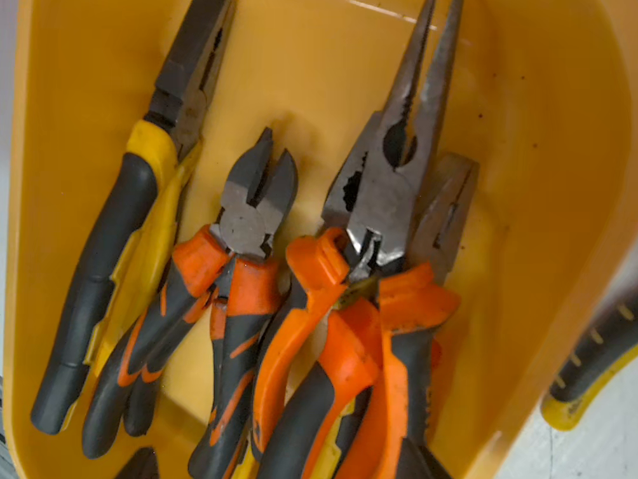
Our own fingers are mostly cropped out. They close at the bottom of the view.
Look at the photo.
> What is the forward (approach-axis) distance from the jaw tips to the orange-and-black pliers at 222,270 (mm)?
87 millimetres more.
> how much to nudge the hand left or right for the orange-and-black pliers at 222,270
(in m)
0.029 metres left or so.
